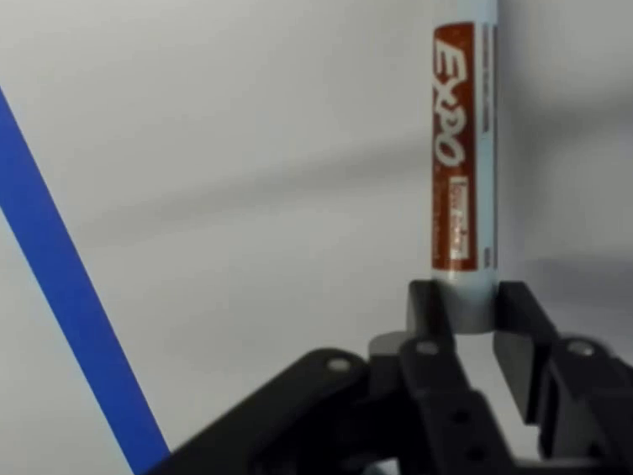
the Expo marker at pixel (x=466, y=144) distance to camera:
16.4cm
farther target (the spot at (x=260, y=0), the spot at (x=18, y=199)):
The spot at (x=18, y=199)
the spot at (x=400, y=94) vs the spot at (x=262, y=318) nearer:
The spot at (x=400, y=94)
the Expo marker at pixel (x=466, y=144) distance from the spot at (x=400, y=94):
3.5cm
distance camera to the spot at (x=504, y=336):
15.5cm
